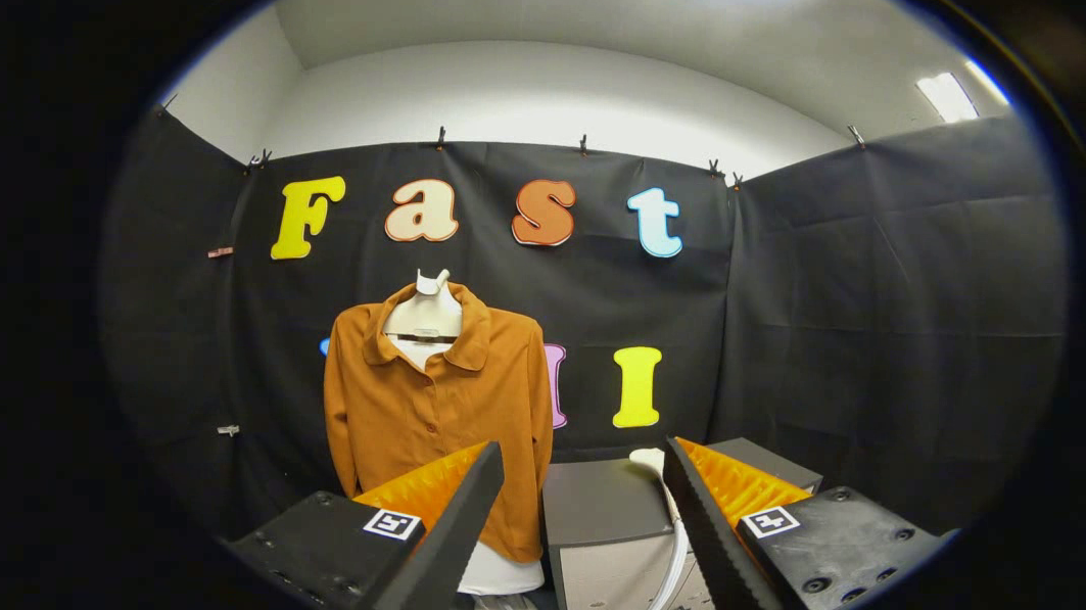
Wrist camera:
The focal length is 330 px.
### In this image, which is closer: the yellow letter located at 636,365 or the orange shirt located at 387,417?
orange shirt

